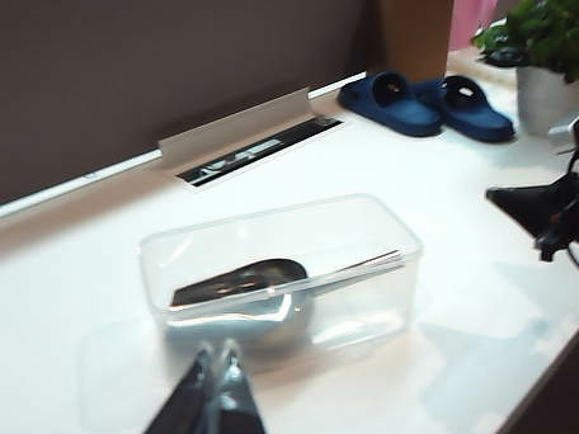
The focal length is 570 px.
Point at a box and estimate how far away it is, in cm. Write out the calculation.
Pixel: (335, 307)
Edge pixels: (271, 211), (301, 359)
Apparent size = sqrt((301 - 271)^2 + (359 - 211)^2) = 151 px
Physical size ≈ 17.0 cm
Distance = focal length * physical size / apparent size = 570 * 17.0 / 151 = 64.2 cm
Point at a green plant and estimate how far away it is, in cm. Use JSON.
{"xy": [578, 31], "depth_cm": 91.1}
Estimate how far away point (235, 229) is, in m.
0.673
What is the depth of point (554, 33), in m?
0.936
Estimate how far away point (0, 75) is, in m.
0.777
